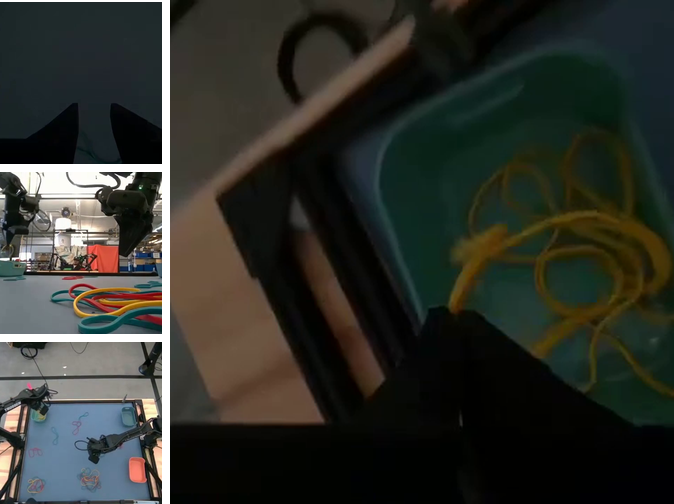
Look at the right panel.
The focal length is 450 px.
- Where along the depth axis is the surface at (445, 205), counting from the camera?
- 23.8cm
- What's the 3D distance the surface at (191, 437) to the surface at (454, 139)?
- 20.0cm
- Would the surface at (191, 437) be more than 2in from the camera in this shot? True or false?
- false
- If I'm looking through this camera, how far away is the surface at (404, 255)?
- 20.5cm
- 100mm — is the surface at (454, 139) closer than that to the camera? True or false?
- false
